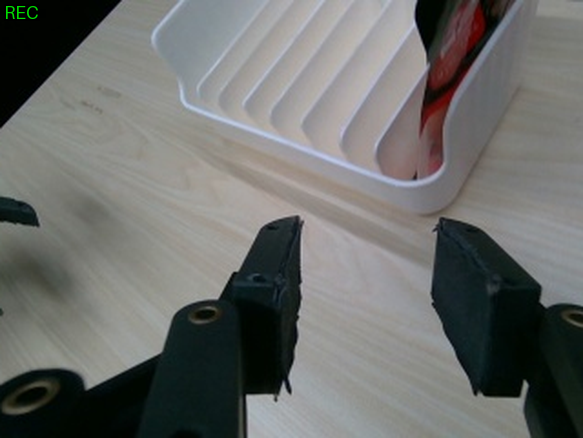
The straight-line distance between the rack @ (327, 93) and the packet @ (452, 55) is 0.097 metres.
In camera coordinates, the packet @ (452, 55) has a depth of 0.149 metres.
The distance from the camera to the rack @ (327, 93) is 0.237 metres.
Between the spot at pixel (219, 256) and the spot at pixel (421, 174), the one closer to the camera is the spot at pixel (421, 174).
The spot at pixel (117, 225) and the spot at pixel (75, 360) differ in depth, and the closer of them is the spot at pixel (75, 360).
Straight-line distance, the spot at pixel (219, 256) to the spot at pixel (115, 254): 0.104 metres.
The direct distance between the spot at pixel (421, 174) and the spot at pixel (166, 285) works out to 0.203 metres.
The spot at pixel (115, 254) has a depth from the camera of 0.342 metres.
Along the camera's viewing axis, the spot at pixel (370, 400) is 0.207 metres out.
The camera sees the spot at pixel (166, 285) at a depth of 0.303 metres.
